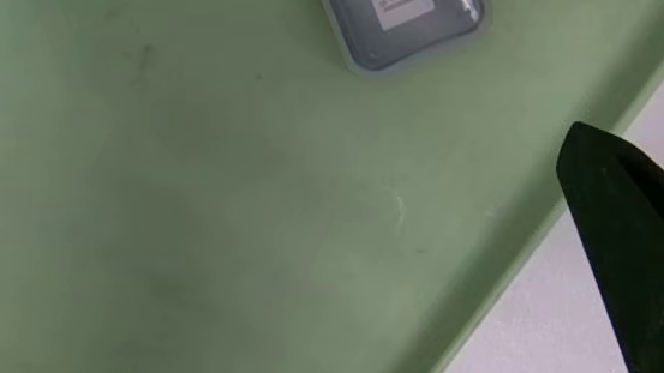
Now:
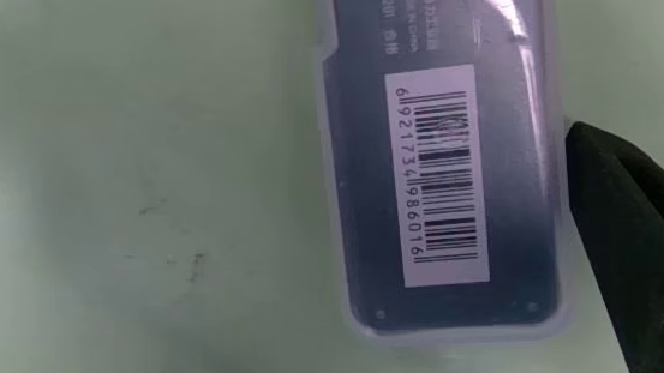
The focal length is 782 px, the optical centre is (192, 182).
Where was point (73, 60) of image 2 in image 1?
out of view
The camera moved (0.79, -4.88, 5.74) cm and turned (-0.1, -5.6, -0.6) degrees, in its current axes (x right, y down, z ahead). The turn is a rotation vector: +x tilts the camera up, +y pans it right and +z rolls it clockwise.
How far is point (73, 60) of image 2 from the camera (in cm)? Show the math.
In image 1: out of view, so can't triangulate
Depth by eye ≈ 14.3 cm
